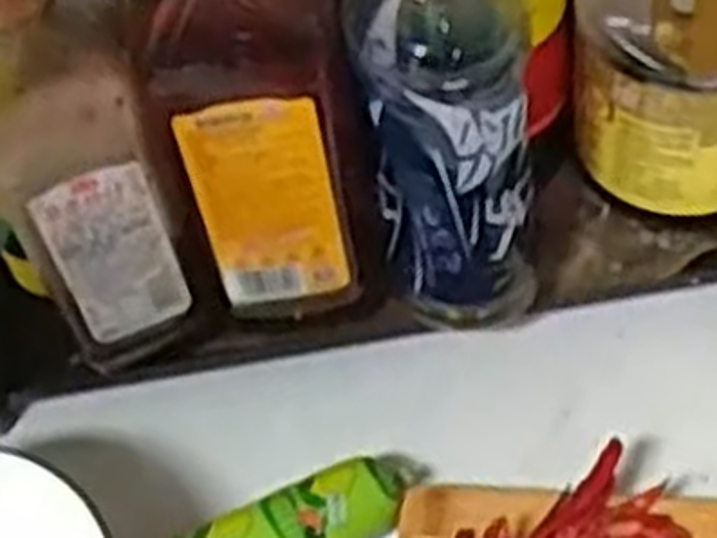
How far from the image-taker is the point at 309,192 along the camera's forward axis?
22.32 inches

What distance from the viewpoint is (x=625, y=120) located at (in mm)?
602

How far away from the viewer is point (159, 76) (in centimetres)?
51.3

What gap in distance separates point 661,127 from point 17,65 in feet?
0.863

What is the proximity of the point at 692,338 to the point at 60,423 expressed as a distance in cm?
28.7

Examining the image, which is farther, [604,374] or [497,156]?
[604,374]

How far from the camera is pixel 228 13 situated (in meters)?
0.499

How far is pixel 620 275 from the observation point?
0.652 metres

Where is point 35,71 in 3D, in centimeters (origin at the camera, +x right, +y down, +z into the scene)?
(-11.7, -7.2, 52.2)

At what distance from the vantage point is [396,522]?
23.41 inches

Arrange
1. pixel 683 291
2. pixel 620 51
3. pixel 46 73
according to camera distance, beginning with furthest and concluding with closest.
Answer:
pixel 683 291, pixel 620 51, pixel 46 73

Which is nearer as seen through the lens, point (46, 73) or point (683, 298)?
point (46, 73)

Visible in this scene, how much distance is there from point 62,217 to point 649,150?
24.6 cm

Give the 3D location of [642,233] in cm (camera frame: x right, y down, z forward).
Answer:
(13.1, -1.6, 65.8)

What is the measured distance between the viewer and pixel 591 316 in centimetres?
64.4

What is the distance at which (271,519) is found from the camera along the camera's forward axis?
0.587 m

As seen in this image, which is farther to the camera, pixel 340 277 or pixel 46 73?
pixel 340 277

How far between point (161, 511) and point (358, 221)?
17.9 cm

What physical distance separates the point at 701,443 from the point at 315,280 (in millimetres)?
192

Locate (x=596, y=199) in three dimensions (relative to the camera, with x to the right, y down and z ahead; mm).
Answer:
(112, -33, 667)

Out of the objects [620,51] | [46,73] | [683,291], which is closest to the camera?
[46,73]

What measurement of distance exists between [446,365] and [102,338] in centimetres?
15.3

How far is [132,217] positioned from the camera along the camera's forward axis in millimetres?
563
